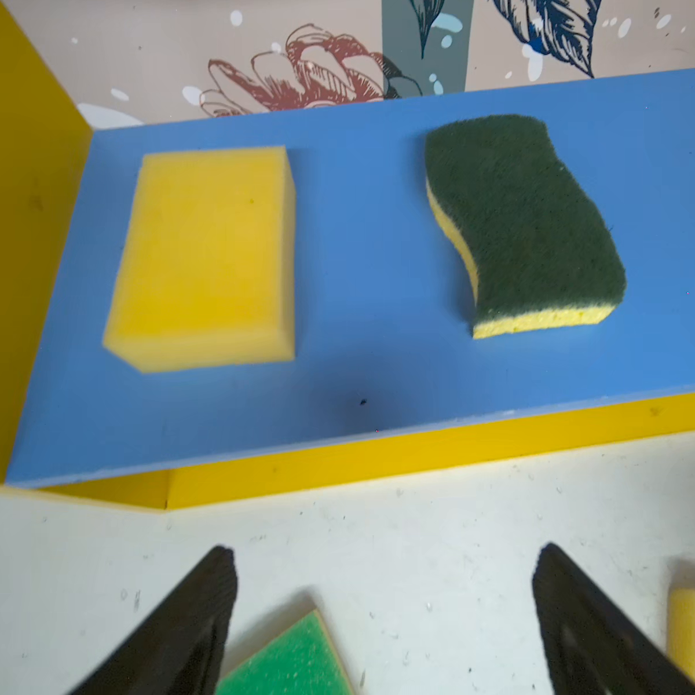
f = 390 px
Prompt: Could the gripper sweep through the whole right half of the photo and hit the yellow block at (204, 293)?
Response: no

Prompt: Would moving the gripper left in the camera's view bring it closer to the green-topped sponge at (520, 220)?
Response: no

Prompt: If the photo were rotated 180 degrees, would the green-topped sponge at (520, 220) be to the right or left of the yellow block at (204, 293)?
Response: left

